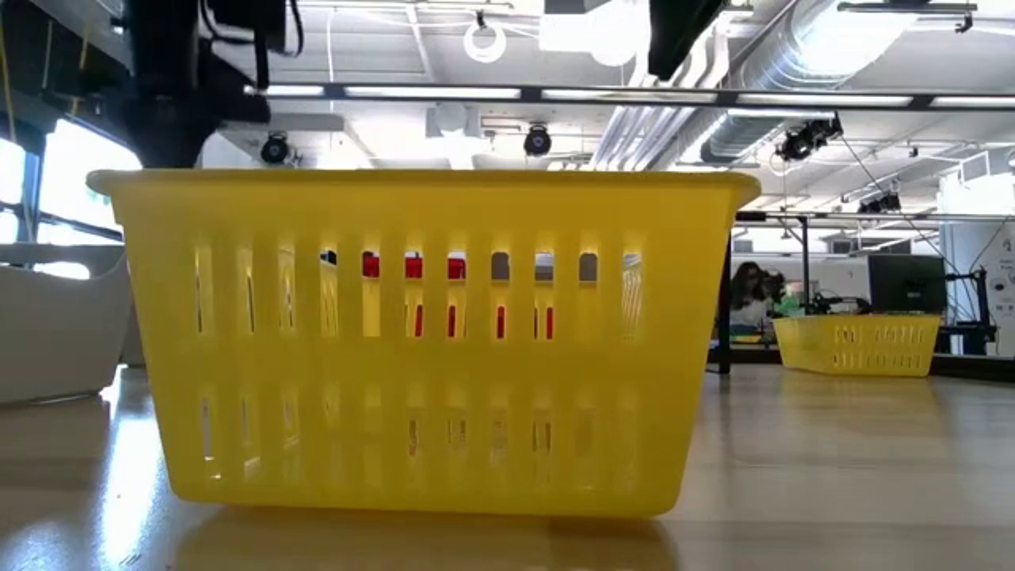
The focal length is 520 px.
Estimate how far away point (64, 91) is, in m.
0.464
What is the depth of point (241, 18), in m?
0.472
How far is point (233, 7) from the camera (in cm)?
46.2
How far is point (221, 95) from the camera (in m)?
0.437
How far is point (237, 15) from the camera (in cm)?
46.8
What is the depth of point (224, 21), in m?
0.474
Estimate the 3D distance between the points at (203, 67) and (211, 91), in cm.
7.2
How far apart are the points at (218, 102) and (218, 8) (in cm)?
10.5
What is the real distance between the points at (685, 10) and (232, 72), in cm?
43.6
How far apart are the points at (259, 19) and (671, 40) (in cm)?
37.0
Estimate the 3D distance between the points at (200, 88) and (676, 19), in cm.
40.5
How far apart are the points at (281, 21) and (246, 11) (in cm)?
2.9
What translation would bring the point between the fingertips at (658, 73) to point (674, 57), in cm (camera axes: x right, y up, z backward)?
1.6, 1.7, -0.6
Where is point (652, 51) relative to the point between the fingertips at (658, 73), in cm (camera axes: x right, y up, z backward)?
-1.3, 0.9, 2.5
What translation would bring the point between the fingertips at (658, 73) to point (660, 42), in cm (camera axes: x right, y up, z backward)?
-0.8, 1.4, 3.2
